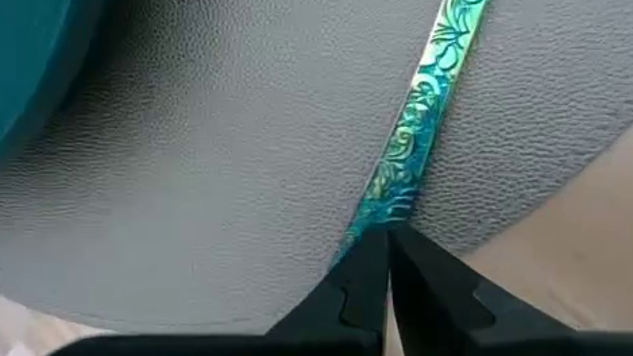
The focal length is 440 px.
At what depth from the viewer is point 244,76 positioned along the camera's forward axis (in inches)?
5.20

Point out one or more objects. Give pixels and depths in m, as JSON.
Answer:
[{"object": "turquoise utensil", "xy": [428, 107], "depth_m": 0.111}]

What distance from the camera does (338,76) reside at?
4.87 inches

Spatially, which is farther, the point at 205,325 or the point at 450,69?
the point at 205,325

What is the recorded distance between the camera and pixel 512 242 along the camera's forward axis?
0.112 m

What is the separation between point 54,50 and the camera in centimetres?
12.1

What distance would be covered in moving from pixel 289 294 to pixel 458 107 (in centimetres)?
7.3

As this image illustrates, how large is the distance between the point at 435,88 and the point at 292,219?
56 millimetres

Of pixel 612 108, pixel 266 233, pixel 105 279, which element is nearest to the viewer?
pixel 612 108

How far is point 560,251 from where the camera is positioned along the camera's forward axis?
0.109m

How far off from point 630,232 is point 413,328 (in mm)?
66

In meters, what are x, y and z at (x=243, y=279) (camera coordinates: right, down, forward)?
(-0.023, 0.032, 0.140)

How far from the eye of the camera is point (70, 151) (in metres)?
0.154

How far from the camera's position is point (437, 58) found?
0.109 metres

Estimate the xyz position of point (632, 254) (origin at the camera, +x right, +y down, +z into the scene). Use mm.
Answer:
(78, 19, 104)

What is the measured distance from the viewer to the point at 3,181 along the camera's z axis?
0.165 meters

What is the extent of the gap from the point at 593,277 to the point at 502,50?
6.2cm

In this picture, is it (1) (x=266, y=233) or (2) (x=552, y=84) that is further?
(1) (x=266, y=233)
